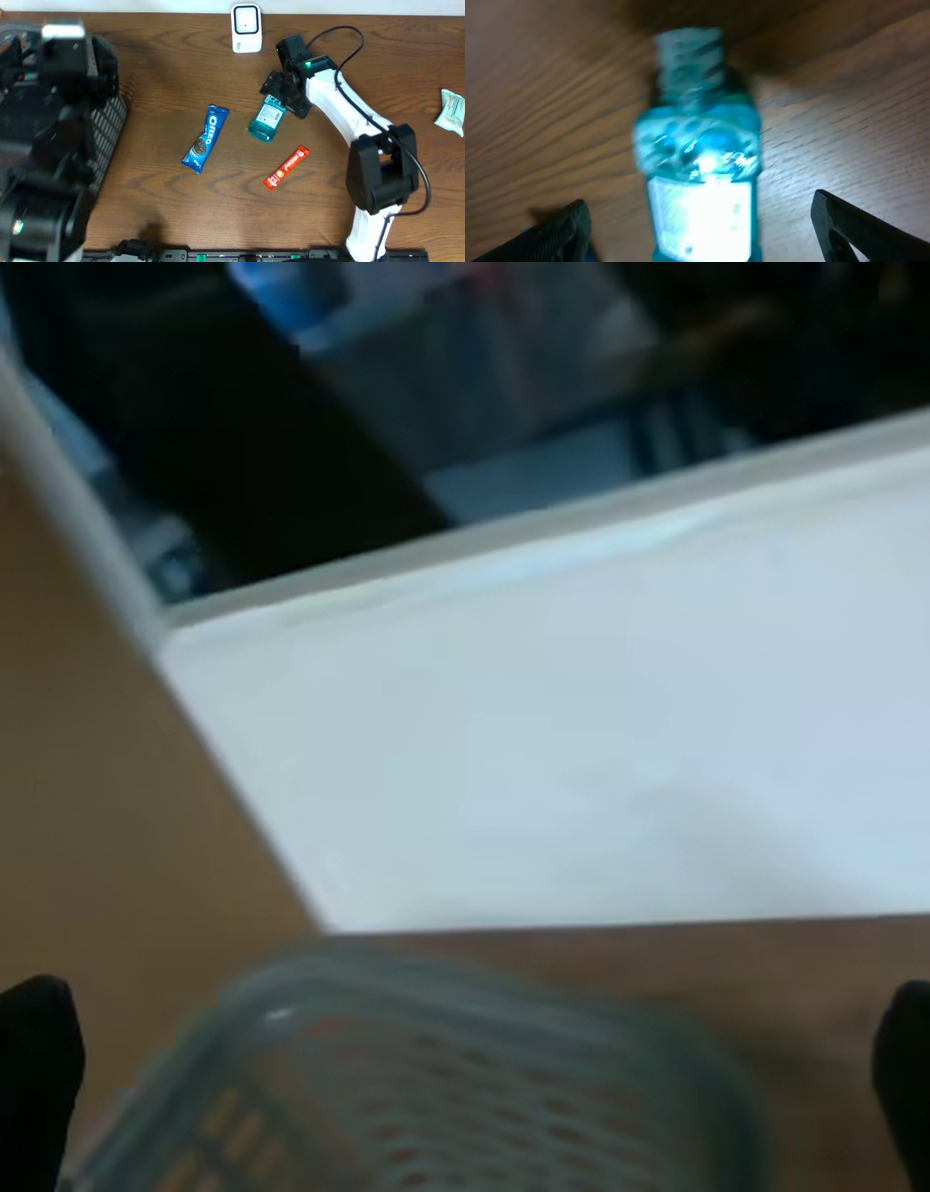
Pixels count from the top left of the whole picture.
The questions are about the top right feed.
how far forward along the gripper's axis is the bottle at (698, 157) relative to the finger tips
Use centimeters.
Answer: 2.3
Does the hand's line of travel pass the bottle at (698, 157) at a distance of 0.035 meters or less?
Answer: Yes.
